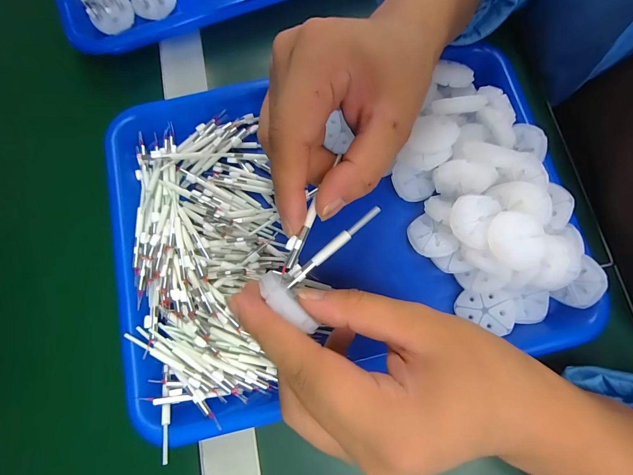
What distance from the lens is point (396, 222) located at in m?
0.253

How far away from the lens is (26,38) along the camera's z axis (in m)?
0.493

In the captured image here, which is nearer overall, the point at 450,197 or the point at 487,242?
the point at 487,242

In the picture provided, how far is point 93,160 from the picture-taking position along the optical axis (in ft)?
2.205

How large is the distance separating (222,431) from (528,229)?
9.29 inches

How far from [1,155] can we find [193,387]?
67.3 cm

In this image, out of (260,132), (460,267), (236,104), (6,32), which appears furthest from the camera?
(6,32)

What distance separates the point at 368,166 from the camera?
15.6 centimetres

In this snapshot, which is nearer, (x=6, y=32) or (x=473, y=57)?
(x=473, y=57)

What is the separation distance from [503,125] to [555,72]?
9.9cm

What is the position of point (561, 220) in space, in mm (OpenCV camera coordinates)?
(170, -12, 219)

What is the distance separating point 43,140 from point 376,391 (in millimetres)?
777

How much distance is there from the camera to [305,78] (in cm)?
13.8

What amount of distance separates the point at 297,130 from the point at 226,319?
13.8cm

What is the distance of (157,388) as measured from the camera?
0.694 feet

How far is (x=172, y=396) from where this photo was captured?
0.681 ft

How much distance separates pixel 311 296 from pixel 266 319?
0.030 metres

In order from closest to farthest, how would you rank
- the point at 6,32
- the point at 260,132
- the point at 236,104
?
1. the point at 260,132
2. the point at 236,104
3. the point at 6,32

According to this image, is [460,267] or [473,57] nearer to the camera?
[460,267]

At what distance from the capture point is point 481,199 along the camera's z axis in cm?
21.8

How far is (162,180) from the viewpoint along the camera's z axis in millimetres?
251

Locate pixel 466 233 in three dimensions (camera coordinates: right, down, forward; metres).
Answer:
(0.101, -0.003, 0.213)

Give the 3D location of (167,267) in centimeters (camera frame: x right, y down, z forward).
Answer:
(-10.5, 2.1, 22.2)
